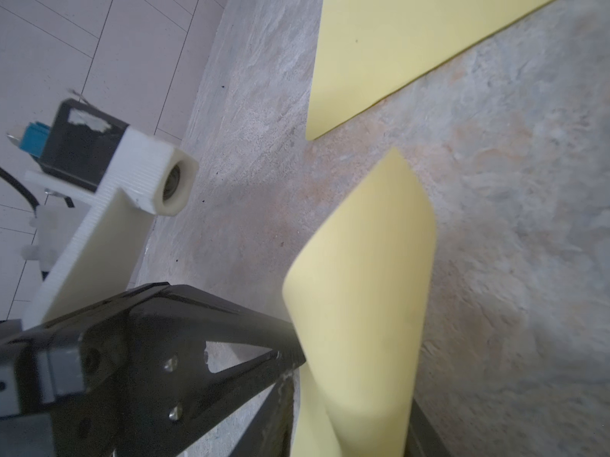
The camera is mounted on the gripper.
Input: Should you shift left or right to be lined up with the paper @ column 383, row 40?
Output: right
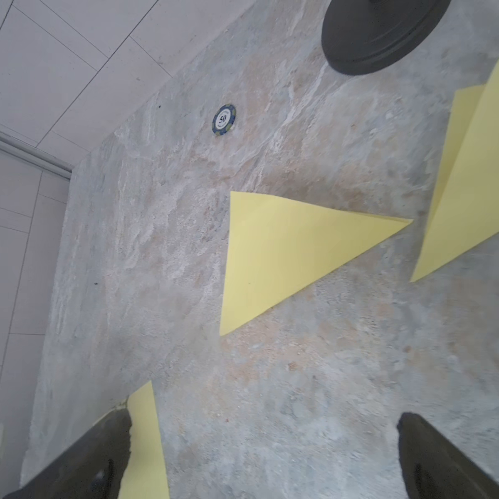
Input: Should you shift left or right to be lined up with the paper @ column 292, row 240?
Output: right
